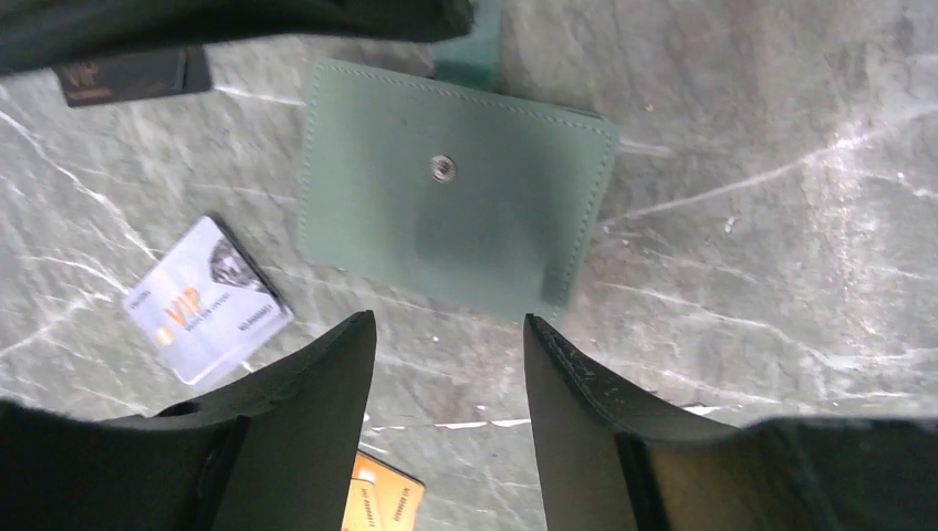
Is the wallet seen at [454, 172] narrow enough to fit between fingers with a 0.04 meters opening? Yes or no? No
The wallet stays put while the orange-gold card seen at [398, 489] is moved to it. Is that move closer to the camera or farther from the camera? Closer
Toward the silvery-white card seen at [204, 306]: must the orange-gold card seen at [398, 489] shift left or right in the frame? Left
